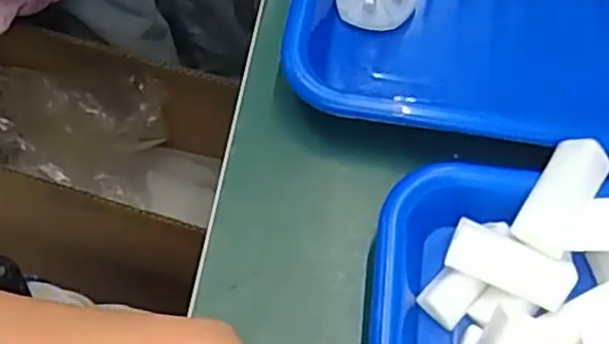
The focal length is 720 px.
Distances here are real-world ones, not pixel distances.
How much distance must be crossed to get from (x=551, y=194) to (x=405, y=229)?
0.058m

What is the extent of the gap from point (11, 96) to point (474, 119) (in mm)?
616

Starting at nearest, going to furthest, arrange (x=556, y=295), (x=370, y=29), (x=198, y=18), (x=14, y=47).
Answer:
1. (x=556, y=295)
2. (x=370, y=29)
3. (x=14, y=47)
4. (x=198, y=18)

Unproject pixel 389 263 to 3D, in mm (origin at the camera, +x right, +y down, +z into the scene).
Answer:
(34, 37, 291)

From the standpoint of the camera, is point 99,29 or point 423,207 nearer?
point 423,207

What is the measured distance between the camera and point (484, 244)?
0.925 feet

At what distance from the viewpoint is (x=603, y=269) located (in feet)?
0.952

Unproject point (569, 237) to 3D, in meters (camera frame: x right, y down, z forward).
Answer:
(0.103, 0.025, 0.284)

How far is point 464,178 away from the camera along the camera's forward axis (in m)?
0.295

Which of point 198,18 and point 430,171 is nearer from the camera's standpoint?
point 430,171

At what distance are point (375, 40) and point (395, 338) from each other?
143 millimetres

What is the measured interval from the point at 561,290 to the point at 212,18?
0.675 m

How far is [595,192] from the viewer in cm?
28.6

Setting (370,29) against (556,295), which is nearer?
(556,295)

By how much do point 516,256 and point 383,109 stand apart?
8.0 centimetres

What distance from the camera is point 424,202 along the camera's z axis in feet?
0.966

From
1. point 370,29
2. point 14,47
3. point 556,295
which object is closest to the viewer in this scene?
point 556,295

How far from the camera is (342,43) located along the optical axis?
13.85 inches

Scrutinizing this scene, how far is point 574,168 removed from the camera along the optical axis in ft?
0.933

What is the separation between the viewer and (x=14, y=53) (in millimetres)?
796

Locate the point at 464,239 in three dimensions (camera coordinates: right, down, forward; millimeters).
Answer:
(62, 26, 283)

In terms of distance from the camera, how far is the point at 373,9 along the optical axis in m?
0.338

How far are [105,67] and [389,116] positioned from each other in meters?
0.542
